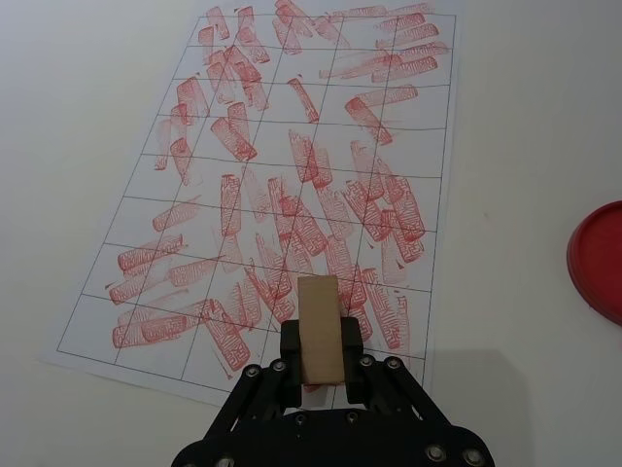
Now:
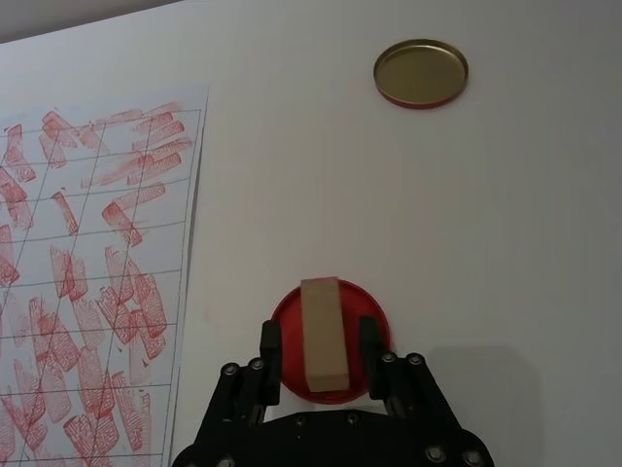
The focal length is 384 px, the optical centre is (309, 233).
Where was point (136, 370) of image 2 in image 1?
[390, 270]
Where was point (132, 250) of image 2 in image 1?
[381, 149]
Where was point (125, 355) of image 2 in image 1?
[377, 253]
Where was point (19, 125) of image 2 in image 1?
[251, 8]
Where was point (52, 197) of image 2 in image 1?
[288, 83]
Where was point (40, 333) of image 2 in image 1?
[282, 213]
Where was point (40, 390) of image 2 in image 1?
[285, 268]
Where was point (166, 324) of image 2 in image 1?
[424, 230]
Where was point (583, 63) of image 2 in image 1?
out of view
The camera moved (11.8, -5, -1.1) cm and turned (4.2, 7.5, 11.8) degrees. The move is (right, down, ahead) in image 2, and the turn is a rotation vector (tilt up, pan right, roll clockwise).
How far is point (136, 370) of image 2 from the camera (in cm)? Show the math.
Same point in image 1: (390, 270)
Lens distortion: small
Corrected for the turn = (390, 270) rotated by (-4.2, -7.5, -11.8) degrees = (348, 285)
Parallax in x = 348 − 136 = 212 px
Pixels from centre = 348 − 309 = 39 px
Depth = (focal length × move right − pixels from centre × move ahead) / parallax = (384 × 11.8 − 39 × (-1.1)) / 212 = (4531.2 − (-42.9)) / 212 = 4574.1 / 212 = 21.6 cm
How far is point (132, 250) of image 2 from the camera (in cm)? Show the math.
Same point in image 1: (381, 149)
Lens distortion: small
Corrected for the turn = (381, 149) rotated by (-4.2, -7.5, -11.8) degrees = (314, 171)
Parallax in x = 314 − 132 = 182 px
Pixels from centre = 314 − 309 = 5 px
Depth = (focal length × move right − pixels from centre × move ahead) / parallax = (384 × 11.8 − 5 × (-1.1)) / 182 = (4531.2 − (-5.5)) / 182 = 4536.7 / 182 = 24.9 cm
